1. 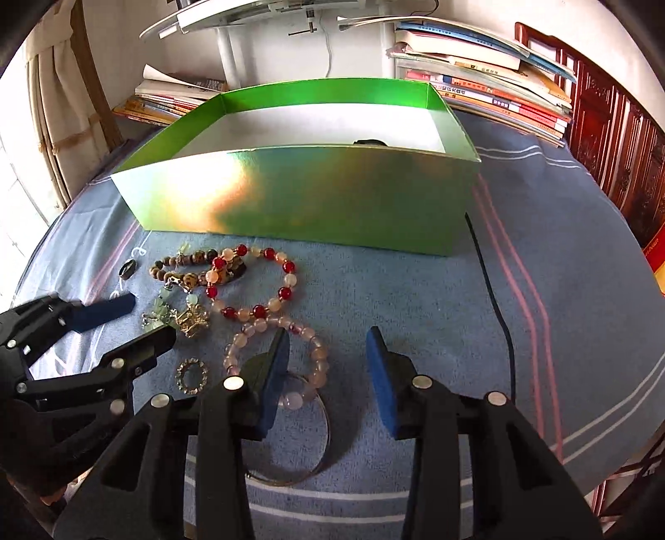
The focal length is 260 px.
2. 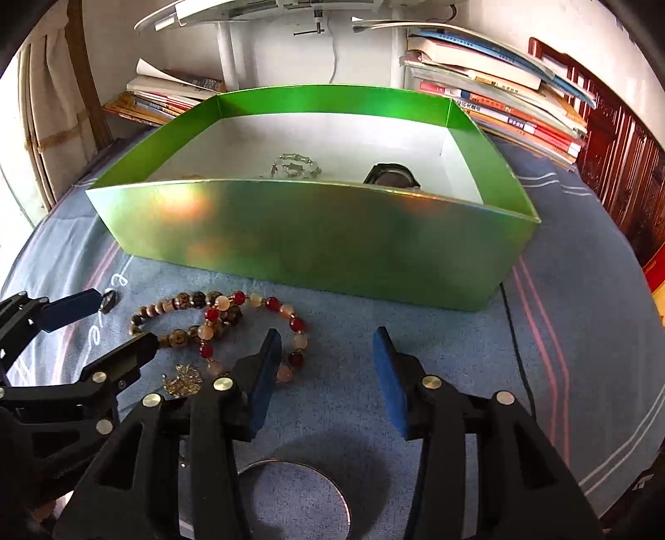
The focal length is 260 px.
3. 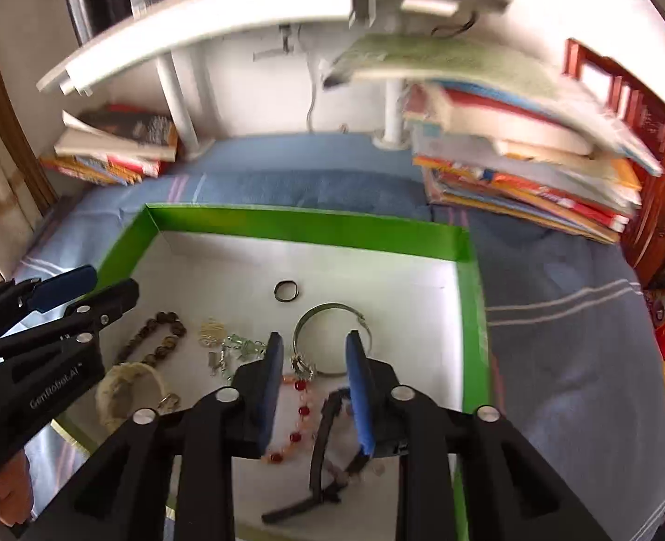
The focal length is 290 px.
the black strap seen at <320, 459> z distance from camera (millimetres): 137
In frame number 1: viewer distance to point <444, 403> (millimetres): 64
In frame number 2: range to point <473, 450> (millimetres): 87
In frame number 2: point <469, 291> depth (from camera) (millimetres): 119
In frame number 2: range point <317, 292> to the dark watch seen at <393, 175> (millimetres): 100
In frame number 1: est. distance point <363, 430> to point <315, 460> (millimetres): 28
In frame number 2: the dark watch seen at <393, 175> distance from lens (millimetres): 171
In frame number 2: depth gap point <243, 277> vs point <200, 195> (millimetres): 54
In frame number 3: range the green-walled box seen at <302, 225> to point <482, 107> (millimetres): 177
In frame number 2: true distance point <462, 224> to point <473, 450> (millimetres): 107
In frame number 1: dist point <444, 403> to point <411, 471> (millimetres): 57
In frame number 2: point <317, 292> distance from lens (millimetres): 149
